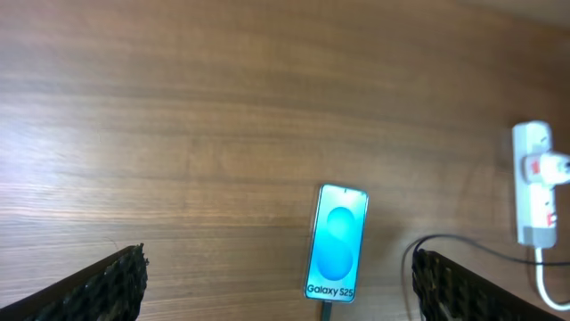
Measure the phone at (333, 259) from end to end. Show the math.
Actual size ≈ 14.5 cm
Edges: (328, 300), (344, 188)
Apparent size = √((344 - 328)² + (300 - 188)²) = 113 px
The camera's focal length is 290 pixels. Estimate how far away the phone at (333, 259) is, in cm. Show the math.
Distance = focal length × actual size / apparent size = 290 × 14.5 / 113 = 37.2 cm
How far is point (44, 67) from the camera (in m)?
0.316
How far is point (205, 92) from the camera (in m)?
0.362
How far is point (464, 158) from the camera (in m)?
0.468
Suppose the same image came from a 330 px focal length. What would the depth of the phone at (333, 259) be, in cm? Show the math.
Distance = focal length × actual size / apparent size = 330 × 14.5 / 113 = 42.3 cm
